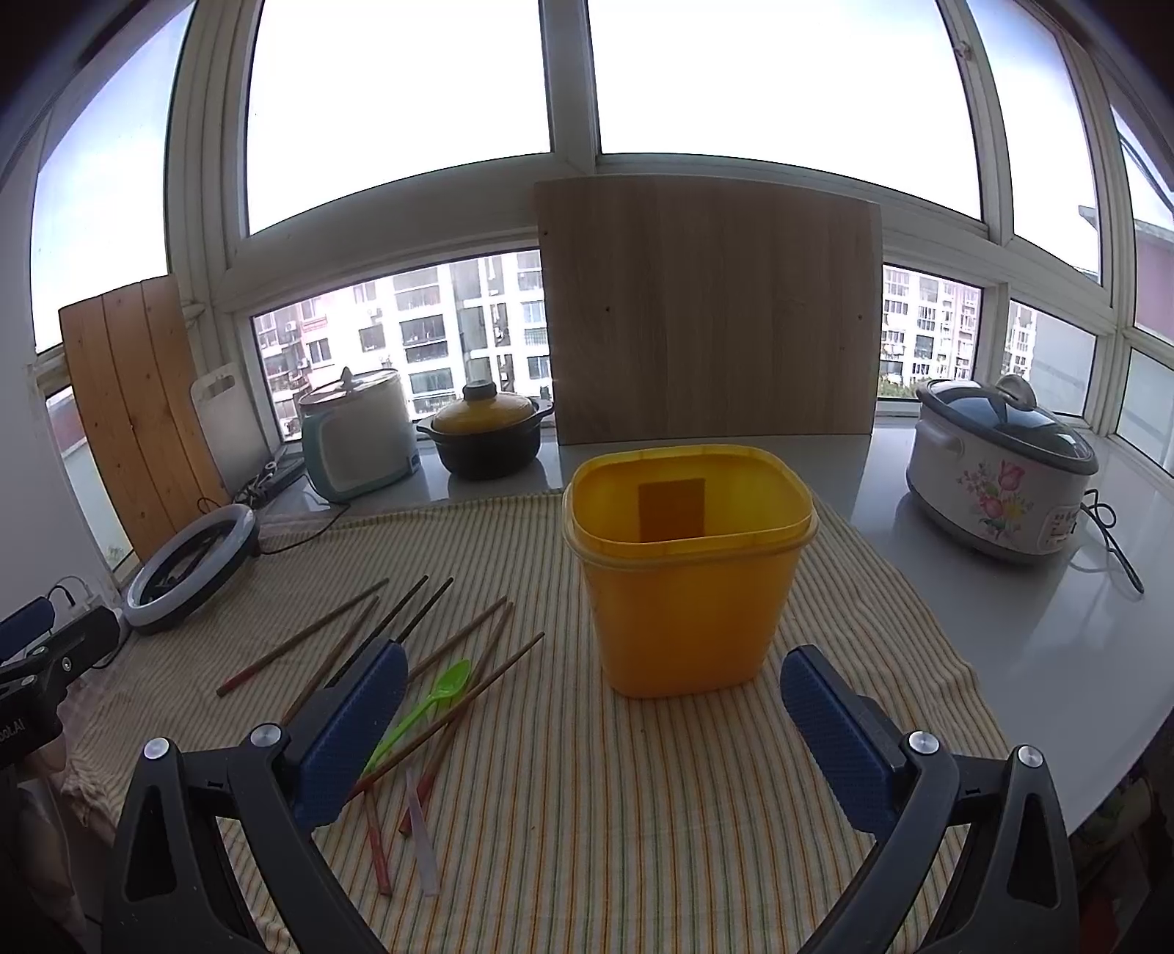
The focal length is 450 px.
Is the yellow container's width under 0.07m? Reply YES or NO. NO.
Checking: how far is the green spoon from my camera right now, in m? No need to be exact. 0.31m.
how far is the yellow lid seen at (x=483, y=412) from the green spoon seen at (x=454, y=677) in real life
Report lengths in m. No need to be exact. 0.38m.
